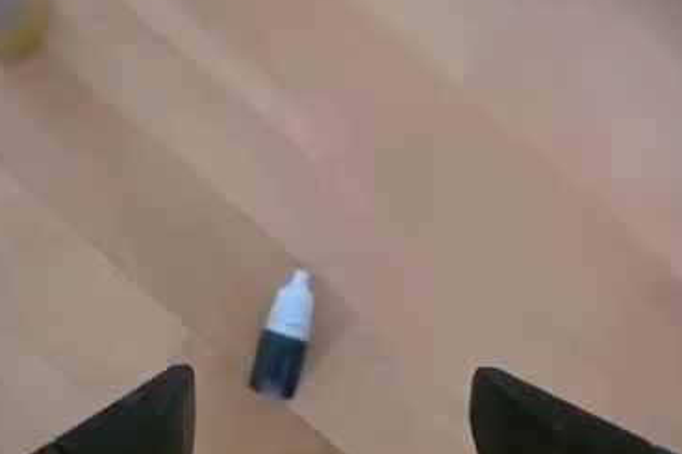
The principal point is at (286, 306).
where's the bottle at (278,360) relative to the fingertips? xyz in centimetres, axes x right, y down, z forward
(-1.2, 0.2, 11.3)
